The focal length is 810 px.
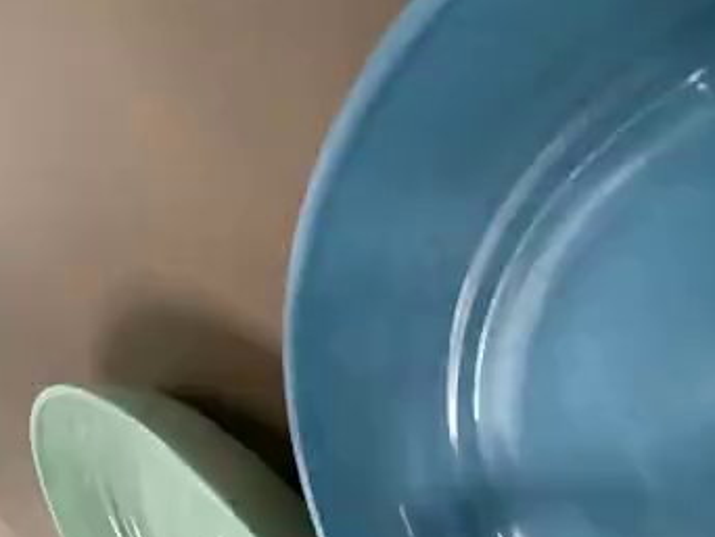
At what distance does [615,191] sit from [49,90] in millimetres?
171

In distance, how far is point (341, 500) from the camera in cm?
13.0

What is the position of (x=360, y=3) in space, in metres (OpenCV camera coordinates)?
(0.000, -0.041, 0.131)

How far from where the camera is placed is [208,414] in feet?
0.765

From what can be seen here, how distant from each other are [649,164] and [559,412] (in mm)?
41

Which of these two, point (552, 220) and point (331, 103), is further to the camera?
point (331, 103)

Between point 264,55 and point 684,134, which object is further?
point 264,55

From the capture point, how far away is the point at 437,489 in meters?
0.133

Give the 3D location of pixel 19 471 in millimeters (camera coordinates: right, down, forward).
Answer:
(-203, 122, 460)

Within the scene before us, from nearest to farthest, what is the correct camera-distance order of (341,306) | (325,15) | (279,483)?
(341,306), (325,15), (279,483)

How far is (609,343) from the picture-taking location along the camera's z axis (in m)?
0.111

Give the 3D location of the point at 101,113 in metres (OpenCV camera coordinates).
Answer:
(-0.065, -0.039, 0.204)

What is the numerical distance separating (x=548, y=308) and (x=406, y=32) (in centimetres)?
4.6

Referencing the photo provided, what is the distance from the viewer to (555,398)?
12.0 cm

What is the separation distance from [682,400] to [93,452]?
0.225 metres

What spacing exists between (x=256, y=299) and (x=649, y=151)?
111 millimetres

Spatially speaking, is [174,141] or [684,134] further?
[174,141]

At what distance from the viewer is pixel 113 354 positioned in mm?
267

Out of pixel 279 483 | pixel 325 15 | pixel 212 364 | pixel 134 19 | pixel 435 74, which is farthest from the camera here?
pixel 212 364

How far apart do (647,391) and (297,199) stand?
77mm

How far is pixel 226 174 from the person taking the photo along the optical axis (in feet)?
0.578

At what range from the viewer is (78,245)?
250mm

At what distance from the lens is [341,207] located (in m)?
0.102
